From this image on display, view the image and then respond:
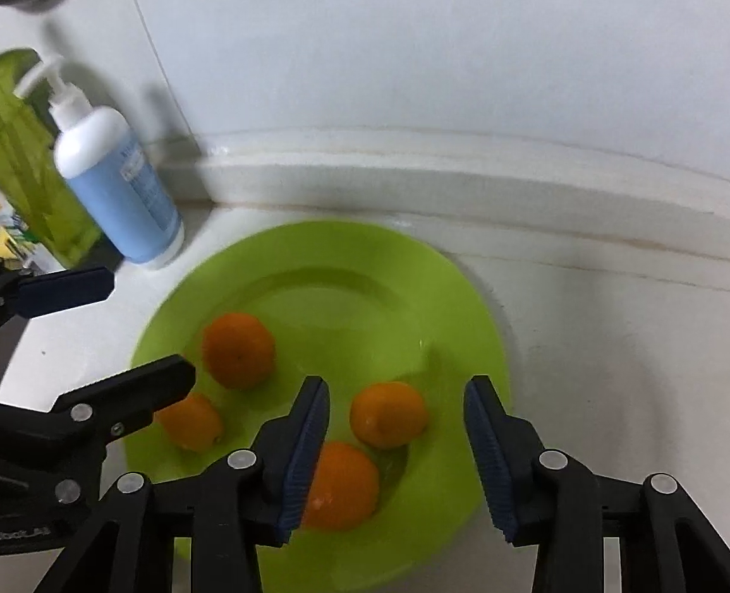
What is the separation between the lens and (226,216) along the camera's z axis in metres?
0.310

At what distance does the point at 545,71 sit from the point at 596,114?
4.2 centimetres

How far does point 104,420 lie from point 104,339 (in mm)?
211

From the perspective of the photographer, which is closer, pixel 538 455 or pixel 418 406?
pixel 538 455

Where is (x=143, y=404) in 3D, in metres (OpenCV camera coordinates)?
(-0.074, 0.036, 0.111)

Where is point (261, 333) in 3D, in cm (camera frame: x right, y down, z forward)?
(-5.4, 1.9, 19.7)

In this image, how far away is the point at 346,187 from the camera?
268mm

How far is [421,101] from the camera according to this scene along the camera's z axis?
0.691ft

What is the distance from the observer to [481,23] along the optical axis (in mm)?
158

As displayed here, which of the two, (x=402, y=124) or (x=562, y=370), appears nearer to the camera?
(x=562, y=370)

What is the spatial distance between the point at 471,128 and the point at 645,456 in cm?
21.7

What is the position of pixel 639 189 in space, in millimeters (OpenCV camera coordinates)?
(174, -67, 196)

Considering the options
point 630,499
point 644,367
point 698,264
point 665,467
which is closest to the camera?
point 630,499

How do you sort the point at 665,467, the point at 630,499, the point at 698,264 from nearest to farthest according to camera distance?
the point at 630,499, the point at 665,467, the point at 698,264

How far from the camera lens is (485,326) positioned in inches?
7.62

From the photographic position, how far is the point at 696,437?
0.149 metres

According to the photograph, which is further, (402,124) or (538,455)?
(402,124)

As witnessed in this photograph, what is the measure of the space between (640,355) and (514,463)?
16.9 cm

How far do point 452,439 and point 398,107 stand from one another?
19.0cm

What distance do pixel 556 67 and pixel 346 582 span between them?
0.900 feet

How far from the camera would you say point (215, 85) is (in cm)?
23.2

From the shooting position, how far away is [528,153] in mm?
214

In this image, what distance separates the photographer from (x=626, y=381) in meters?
0.180
